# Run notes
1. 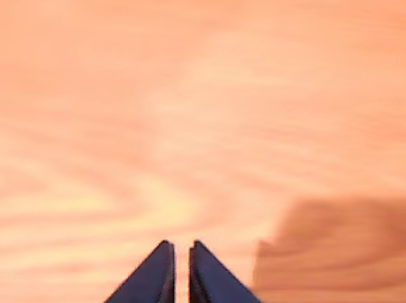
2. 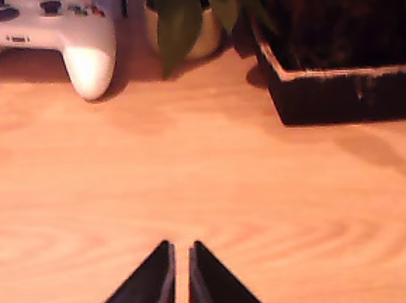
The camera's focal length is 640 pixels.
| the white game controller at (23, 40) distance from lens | 49cm |
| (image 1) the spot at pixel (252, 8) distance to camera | 27cm |
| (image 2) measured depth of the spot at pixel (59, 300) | 30cm |
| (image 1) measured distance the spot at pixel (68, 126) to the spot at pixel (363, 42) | 13cm |
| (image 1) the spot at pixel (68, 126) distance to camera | 25cm |
